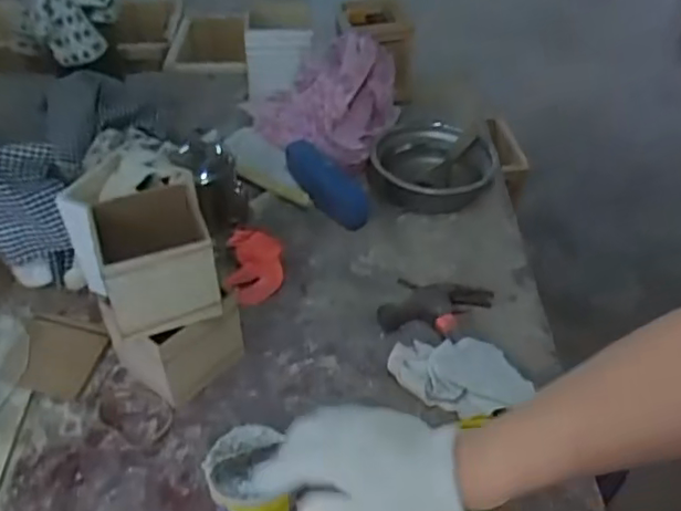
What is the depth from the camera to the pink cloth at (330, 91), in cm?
99.7
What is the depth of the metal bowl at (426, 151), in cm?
93.3
